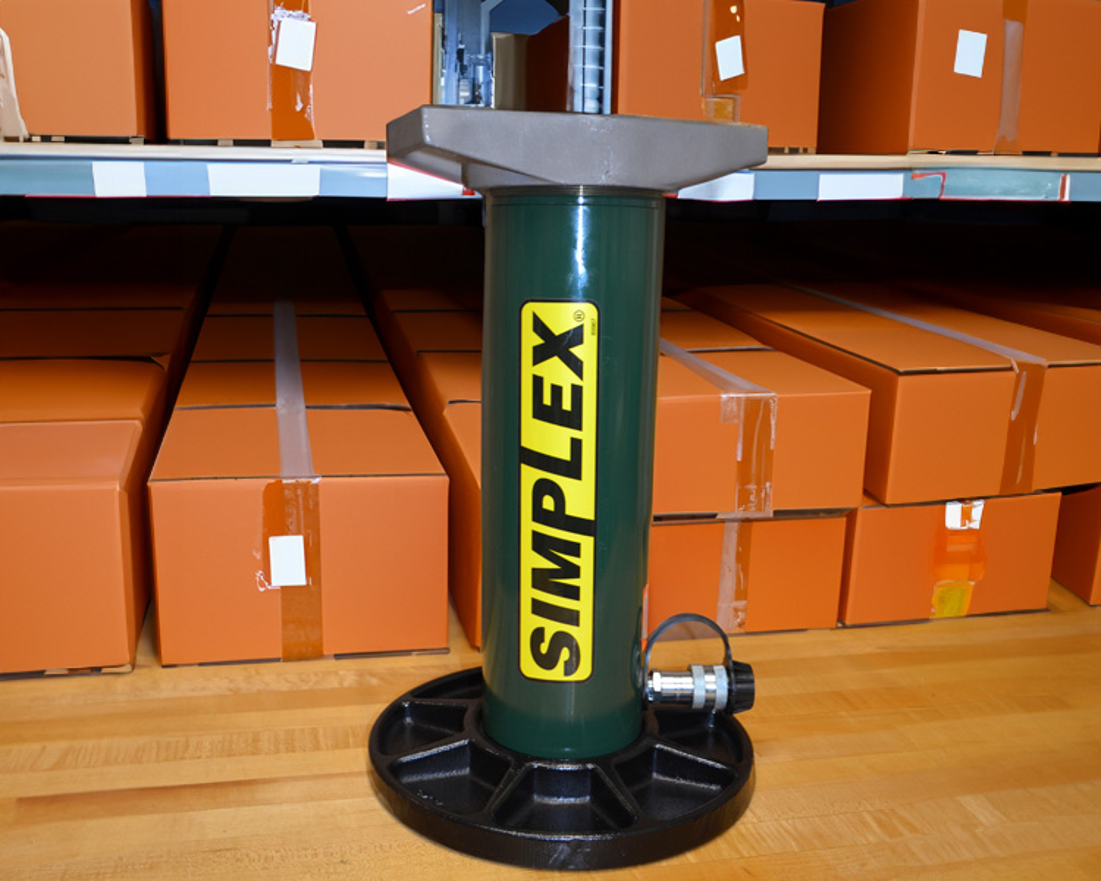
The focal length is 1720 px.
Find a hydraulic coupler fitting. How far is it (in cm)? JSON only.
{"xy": [700, 677], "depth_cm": 118.5}
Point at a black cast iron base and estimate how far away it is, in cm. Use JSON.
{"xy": [555, 792], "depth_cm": 111.8}
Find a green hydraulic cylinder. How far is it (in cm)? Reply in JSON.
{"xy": [568, 398], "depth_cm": 107.8}
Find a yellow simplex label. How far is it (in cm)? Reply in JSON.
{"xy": [558, 489], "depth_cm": 109.3}
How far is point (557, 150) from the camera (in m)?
1.014
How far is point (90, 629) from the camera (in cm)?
128.7
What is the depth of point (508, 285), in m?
1.082
